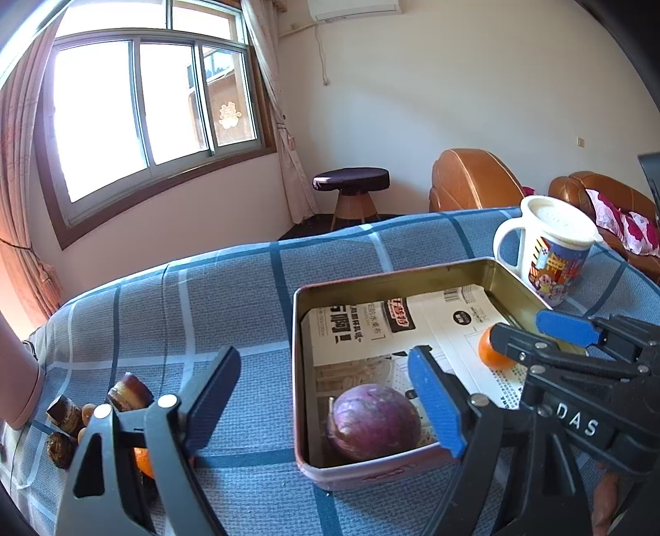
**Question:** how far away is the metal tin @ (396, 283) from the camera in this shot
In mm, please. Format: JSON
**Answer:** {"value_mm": 220}

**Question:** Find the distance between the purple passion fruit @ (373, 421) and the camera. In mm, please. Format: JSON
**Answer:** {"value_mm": 103}

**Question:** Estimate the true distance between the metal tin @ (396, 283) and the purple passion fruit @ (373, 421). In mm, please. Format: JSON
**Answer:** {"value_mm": 140}

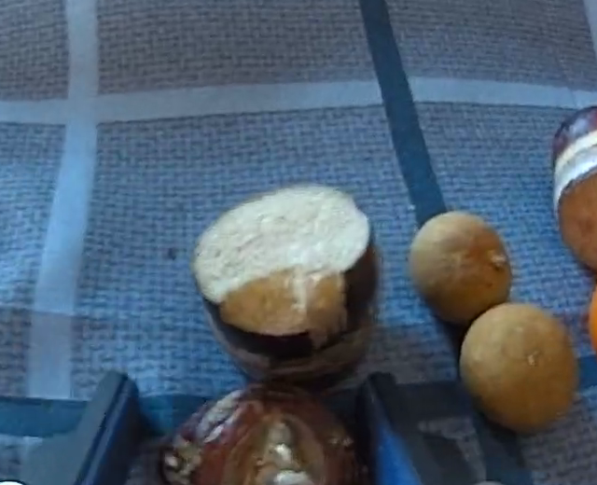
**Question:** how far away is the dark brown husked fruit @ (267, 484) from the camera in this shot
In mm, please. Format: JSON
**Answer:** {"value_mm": 94}

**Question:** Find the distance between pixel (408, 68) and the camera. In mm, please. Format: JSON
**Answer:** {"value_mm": 190}

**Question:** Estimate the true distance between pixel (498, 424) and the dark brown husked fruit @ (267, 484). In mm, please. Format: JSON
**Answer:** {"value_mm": 61}

